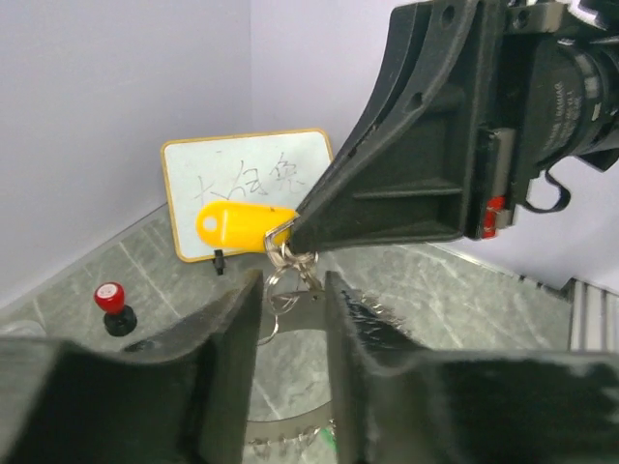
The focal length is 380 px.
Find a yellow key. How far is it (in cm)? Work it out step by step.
Location: (226, 224)
Edge pixels: (242, 250), (247, 203)
Size in the image = √((247 - 242)² + (250 - 203)²) = 47 px
Physical size ≈ 2.1 cm
Depth = focal length × physical size / size in the image = 380 × 2.1 / 47 = 17.0 cm
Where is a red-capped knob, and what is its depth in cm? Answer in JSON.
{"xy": [110, 294], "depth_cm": 48.0}
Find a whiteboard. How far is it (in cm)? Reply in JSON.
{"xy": [269, 168], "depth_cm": 67.4}
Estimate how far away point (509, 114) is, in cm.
15.7
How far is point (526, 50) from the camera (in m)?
0.143
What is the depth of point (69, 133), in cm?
53.6
